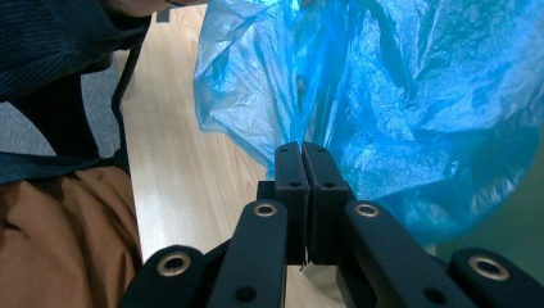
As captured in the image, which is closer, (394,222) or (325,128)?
(394,222)

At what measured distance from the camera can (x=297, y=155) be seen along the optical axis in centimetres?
10.3

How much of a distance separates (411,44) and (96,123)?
3.836ft

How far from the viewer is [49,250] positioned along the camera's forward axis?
0.27 meters

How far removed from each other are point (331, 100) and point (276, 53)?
4.4 cm

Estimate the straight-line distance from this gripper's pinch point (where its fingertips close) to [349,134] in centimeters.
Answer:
4.3

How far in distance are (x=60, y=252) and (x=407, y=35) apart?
337 millimetres

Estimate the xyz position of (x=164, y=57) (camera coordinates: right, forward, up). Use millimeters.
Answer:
(-166, 432, 150)

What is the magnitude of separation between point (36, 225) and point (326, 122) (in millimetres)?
305

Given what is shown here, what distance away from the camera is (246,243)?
0.200ft

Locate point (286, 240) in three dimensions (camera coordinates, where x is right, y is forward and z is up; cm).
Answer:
(0.3, 6.3, -2.0)

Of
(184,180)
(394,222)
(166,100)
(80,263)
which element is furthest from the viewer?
(166,100)

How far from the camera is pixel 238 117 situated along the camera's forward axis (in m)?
0.16

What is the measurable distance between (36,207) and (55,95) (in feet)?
0.61

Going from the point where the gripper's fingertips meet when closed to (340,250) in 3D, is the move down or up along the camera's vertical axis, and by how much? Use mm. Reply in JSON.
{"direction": "down", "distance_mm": 20}

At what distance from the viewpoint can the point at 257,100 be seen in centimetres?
16.3

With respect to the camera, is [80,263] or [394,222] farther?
[80,263]

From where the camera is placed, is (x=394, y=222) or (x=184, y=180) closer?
(x=394, y=222)

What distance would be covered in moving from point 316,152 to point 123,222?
30.5 cm

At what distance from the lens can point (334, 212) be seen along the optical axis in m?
0.08

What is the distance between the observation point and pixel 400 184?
117mm

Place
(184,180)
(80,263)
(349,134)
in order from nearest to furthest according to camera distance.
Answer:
(349,134) → (80,263) → (184,180)

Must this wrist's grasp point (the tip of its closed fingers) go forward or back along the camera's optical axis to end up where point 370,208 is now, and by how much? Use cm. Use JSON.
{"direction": "back", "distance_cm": 4.0}

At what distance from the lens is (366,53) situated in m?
0.15

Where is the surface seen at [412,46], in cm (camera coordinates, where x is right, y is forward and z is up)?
(7.4, 14.6, 5.6)

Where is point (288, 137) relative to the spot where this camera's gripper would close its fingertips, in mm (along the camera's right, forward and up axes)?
(0, 36, 15)

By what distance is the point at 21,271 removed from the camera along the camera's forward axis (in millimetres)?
255
